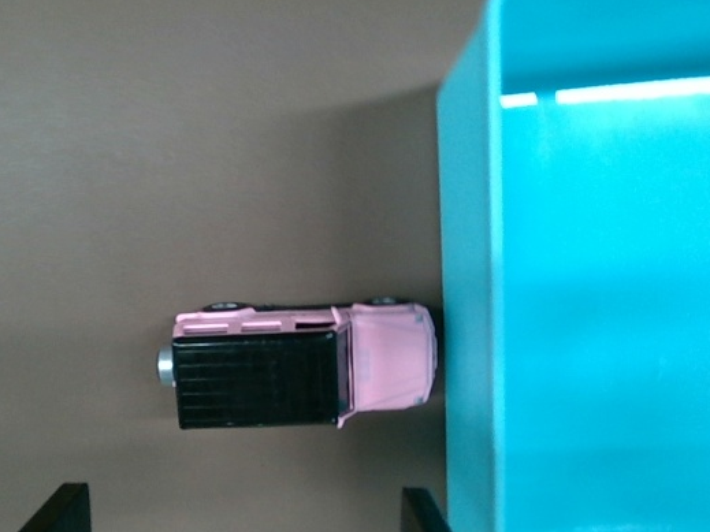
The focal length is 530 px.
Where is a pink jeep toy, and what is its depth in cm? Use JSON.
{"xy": [244, 364], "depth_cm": 21.5}
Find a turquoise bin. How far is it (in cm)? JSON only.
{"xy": [577, 114], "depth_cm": 22.0}
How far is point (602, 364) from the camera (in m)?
0.237
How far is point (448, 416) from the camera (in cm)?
23.4
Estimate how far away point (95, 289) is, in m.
0.232
